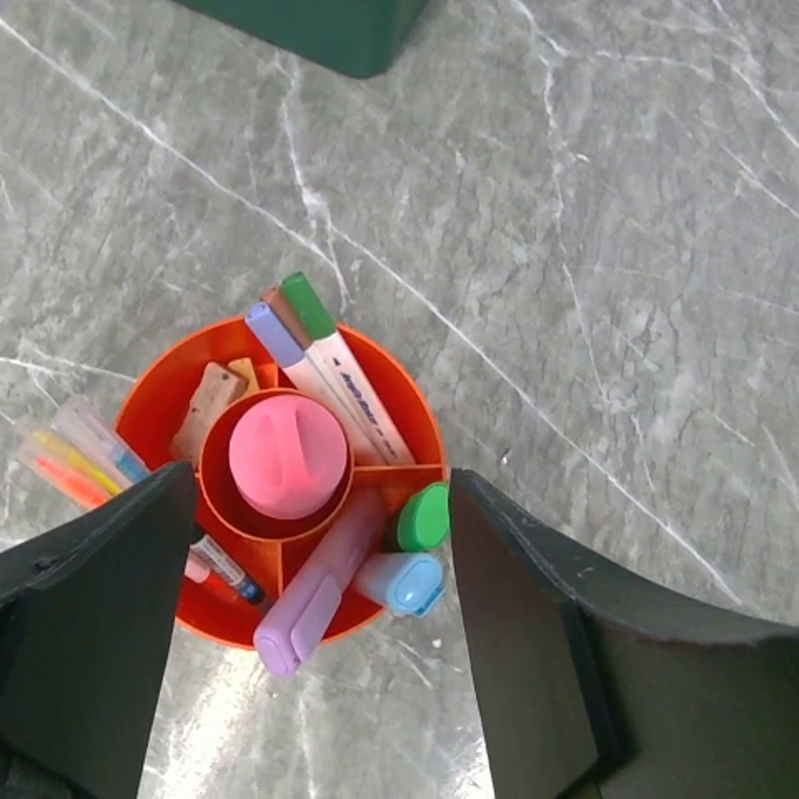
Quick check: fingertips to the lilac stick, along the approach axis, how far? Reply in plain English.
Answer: Estimated 3 centimeters.
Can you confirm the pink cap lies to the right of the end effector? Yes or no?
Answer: no
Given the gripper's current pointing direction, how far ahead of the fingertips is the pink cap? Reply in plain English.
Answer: Approximately 4 centimeters.
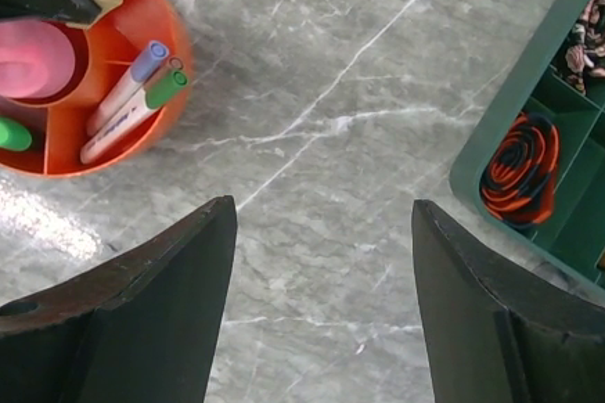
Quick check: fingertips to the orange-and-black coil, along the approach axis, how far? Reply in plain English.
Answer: Estimated 18 centimeters.
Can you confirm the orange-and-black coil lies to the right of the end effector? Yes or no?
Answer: yes
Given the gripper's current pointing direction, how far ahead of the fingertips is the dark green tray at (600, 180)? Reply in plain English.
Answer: Approximately 19 centimeters.
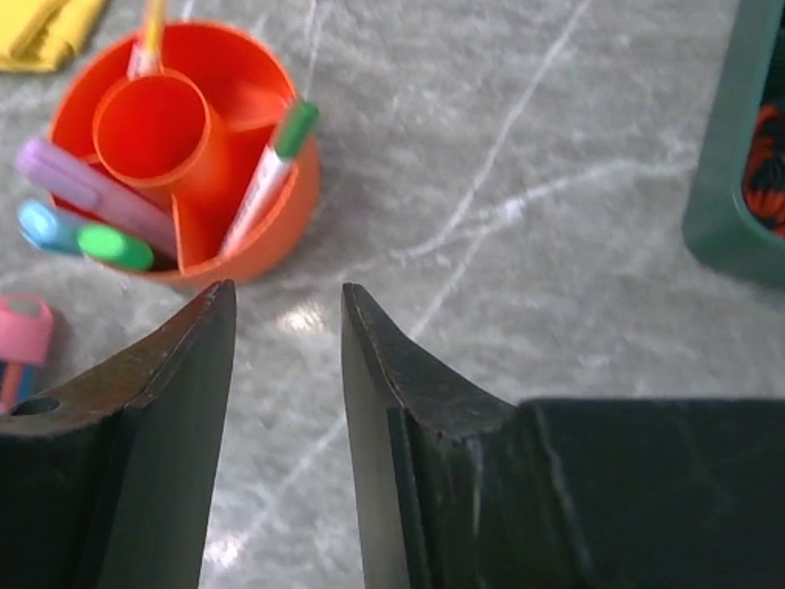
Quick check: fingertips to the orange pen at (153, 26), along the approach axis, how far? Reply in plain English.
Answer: Estimated 21 centimeters.
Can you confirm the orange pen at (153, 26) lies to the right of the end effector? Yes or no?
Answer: no
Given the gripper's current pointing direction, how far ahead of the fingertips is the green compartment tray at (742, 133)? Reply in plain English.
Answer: Approximately 14 centimeters.
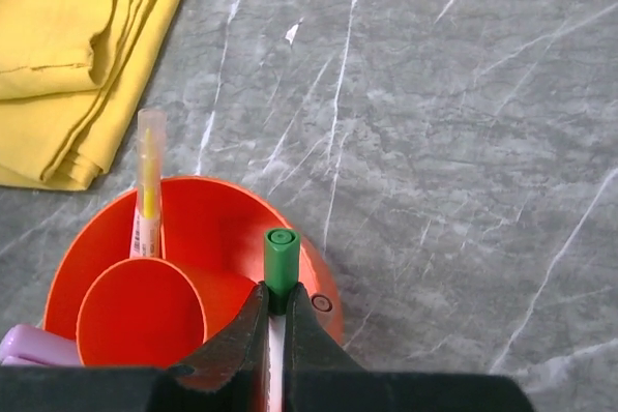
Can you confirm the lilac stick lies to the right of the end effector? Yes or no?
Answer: no
